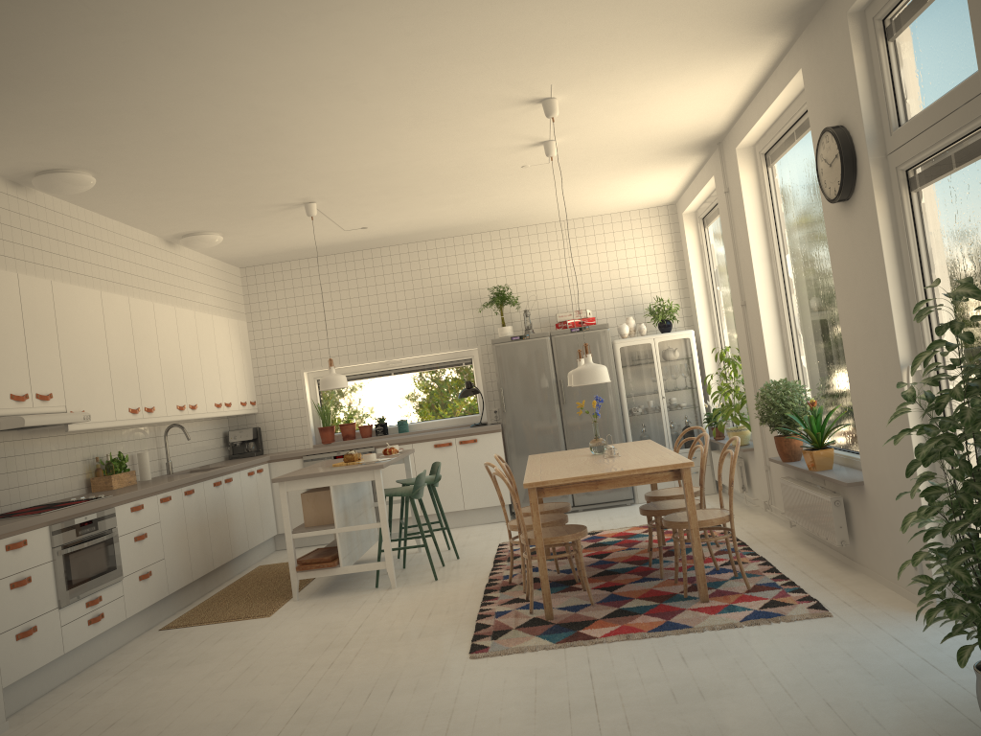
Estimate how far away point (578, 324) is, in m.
8.37
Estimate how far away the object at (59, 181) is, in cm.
513.9
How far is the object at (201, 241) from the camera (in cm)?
720.9
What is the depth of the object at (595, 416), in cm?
557.4
